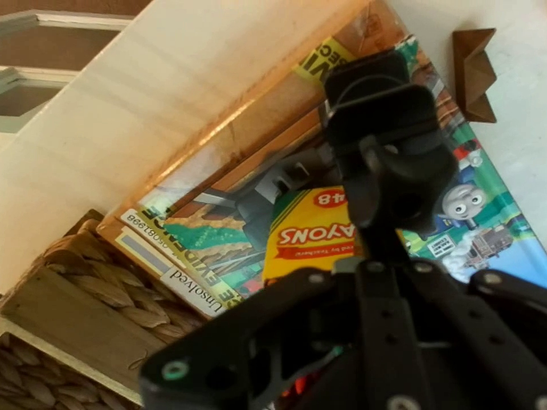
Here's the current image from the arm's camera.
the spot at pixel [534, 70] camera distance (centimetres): 28.1
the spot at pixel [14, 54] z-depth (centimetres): 109.0
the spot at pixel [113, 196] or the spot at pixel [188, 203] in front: spot at pixel [188, 203]
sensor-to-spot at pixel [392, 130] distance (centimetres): 17.2
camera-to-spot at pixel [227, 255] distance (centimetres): 30.8
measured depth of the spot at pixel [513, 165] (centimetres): 31.9
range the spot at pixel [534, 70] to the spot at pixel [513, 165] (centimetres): 7.4
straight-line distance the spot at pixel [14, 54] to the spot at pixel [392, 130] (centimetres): 120.3
